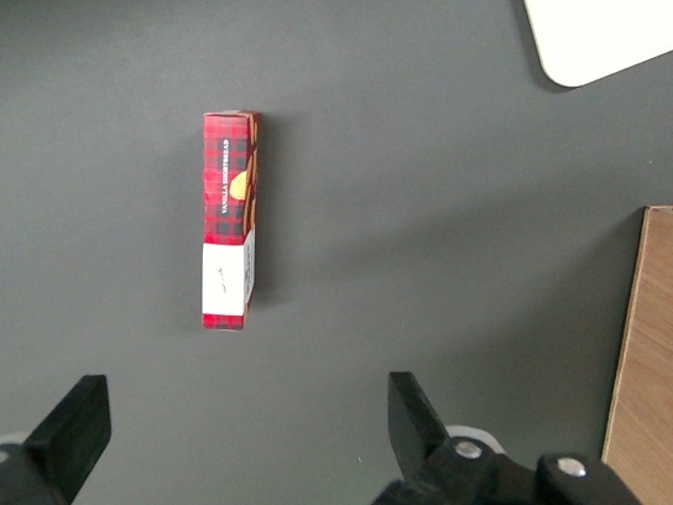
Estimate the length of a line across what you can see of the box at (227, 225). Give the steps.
True span ≈ 21.1 cm
Edges: (223, 328), (232, 111)
Apparent span = sqrt((232 - 223)^2 + (328 - 111)^2) = 217 px
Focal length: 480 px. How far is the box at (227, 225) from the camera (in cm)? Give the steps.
Depth = focal length * true span / apparent span = 480 * 21.1 / 217 = 46.7 cm
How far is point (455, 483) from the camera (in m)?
0.09
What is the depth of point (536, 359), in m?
0.56
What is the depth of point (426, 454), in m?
0.11
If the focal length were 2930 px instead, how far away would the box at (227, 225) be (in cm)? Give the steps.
Depth = focal length * true span / apparent span = 2930 * 21.1 / 217 = 284.9 cm
